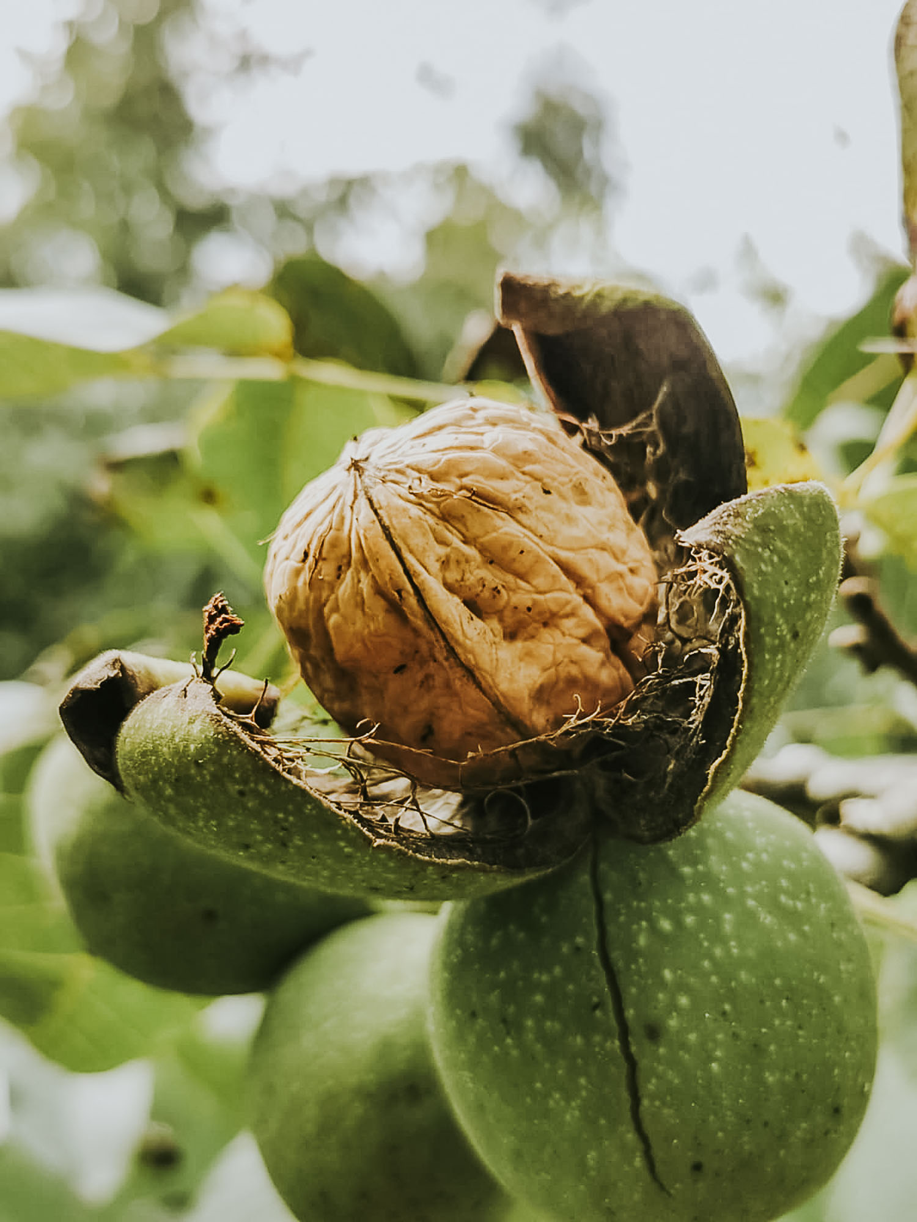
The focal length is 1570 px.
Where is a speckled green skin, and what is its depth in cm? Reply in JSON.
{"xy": [266, 808], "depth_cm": 12.0}
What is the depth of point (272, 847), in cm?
12.2
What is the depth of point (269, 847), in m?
0.122
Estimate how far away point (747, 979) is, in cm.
13.4
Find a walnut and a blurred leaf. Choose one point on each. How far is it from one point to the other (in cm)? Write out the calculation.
Walnut: pixel (463, 590), depth: about 13.6 cm
Blurred leaf: pixel (340, 318), depth: about 22.8 cm
Gap across the image: about 4.4 cm
Depth gap = 22.8 - 13.6 = 9.2 cm
Distance = sqrt(gap across the image^2 + depth gap^2) = sqrt(4.4^2 + 9.2^2) = 10.2 cm
